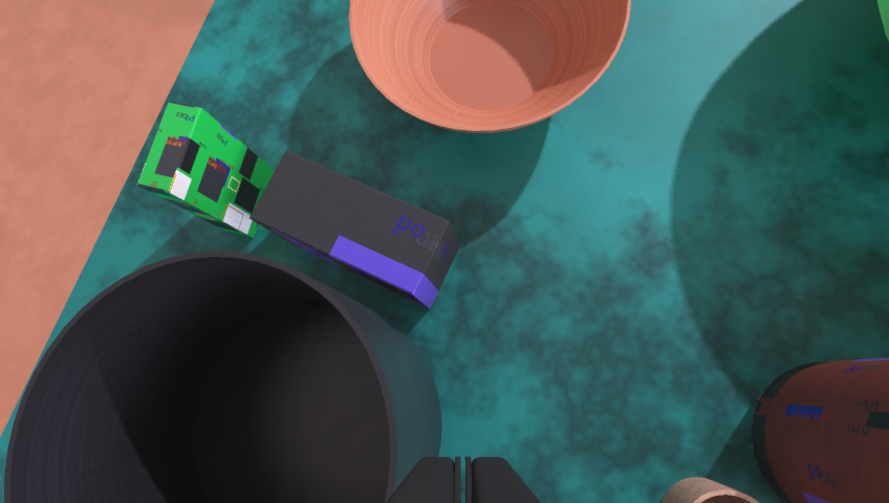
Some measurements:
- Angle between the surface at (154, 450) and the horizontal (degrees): 90°
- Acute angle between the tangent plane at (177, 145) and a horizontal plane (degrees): 0°
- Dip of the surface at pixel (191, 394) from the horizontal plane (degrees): 90°
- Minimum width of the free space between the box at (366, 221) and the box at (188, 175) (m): 0.02 m
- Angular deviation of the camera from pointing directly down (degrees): 15°
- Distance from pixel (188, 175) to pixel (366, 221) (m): 0.08 m
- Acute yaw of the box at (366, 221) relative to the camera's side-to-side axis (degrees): 26°
